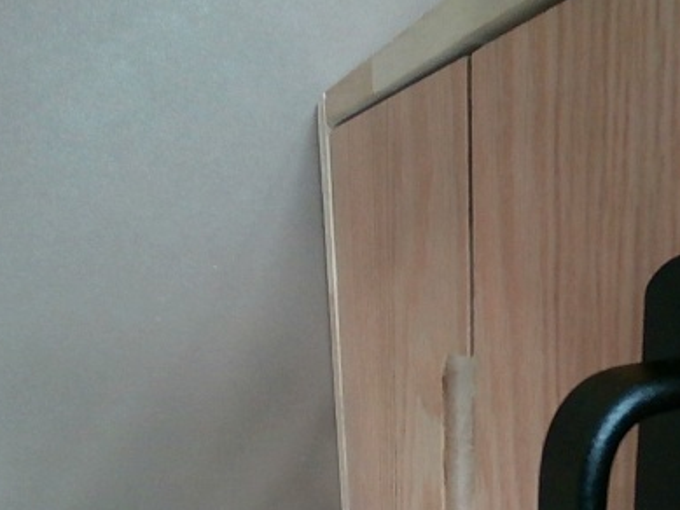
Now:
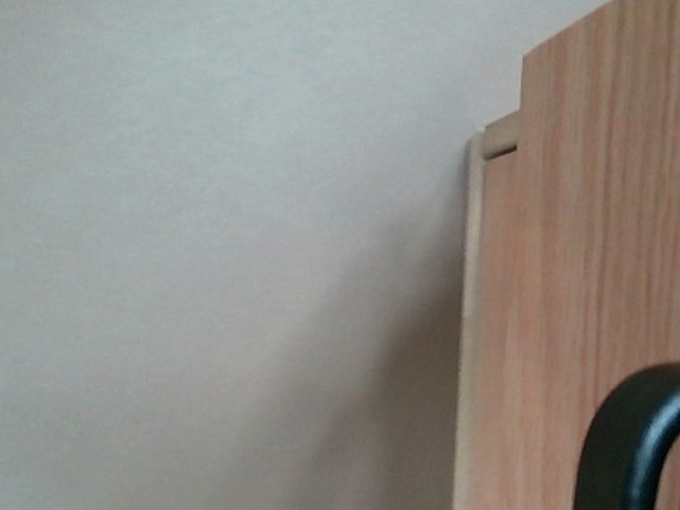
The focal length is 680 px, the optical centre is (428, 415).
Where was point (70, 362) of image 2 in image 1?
out of view
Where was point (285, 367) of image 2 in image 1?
[144, 360]
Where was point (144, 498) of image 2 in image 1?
[8, 506]
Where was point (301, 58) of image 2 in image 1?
[118, 30]
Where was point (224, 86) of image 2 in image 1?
[34, 67]
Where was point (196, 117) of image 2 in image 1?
[7, 103]
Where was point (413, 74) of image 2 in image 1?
[247, 39]
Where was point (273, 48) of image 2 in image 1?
[84, 20]
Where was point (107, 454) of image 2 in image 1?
out of view
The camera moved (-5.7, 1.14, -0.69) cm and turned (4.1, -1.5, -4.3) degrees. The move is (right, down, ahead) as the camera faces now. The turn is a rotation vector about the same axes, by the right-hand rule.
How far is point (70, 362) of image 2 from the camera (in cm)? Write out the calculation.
Match in image 1: out of view, so can't triangulate
Depth ≈ 31.0 cm
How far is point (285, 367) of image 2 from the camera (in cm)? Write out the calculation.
Match in image 1: (144, 360)
Lens distortion: small
With the camera's turn undone = (144, 360) rotated by (-4.1, 1.5, 4.3) degrees = (169, 389)
Disparity in x = 169 − 285 = -116 px
Pixels from centre = 169 − 428 = -259 px
Depth = (focal length × move right − pixels from centre × move ahead) ÷ disparity = (680 × (-5.7) − (-259) × (-0.69)) ÷ (-116) = (-3876 − 178.71) ÷ (-116) = -4054.71 ÷ (-116) = 35.0 cm
